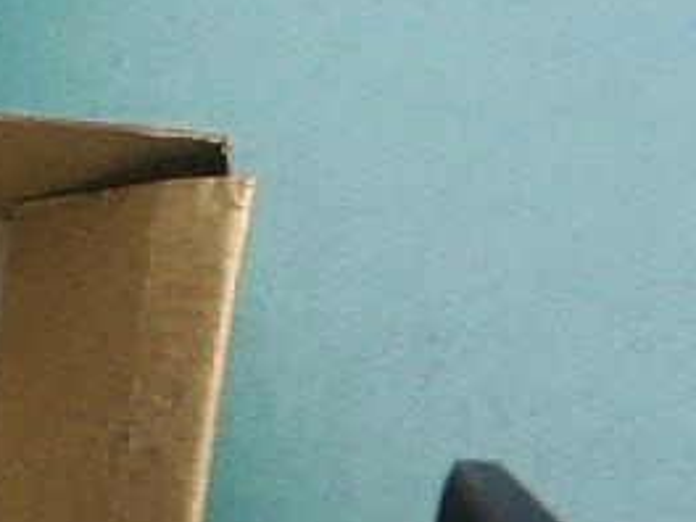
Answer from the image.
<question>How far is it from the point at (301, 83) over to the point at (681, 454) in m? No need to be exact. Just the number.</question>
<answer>0.14</answer>
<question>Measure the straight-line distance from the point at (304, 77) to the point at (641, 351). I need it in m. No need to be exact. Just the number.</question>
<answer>0.11</answer>
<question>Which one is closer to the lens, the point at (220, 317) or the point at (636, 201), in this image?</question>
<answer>point at (220, 317)</answer>
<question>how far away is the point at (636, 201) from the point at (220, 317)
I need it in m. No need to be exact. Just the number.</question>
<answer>0.16</answer>
